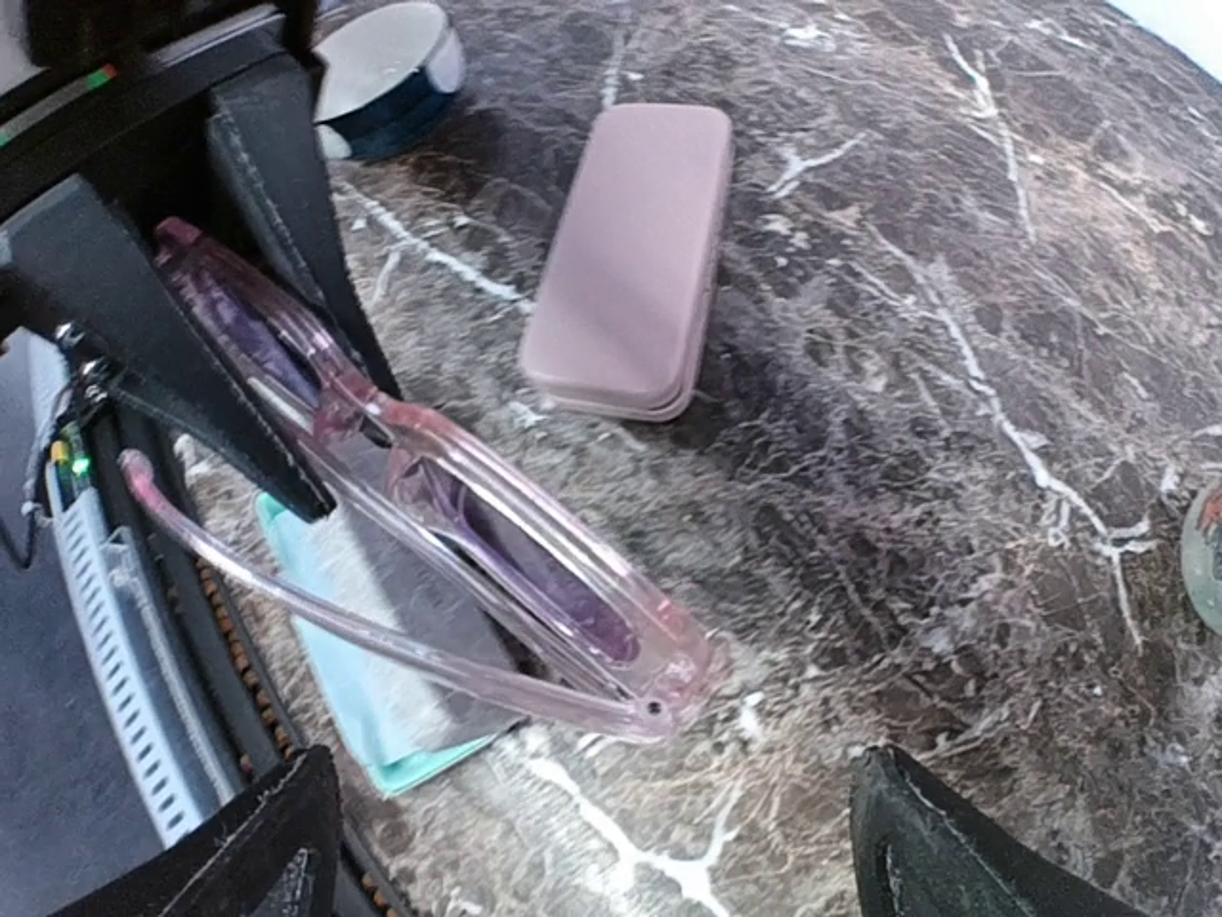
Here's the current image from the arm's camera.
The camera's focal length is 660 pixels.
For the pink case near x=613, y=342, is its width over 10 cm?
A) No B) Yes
A)

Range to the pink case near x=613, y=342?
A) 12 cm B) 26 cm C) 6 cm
B)

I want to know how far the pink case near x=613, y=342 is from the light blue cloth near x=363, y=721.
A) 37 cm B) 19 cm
B)

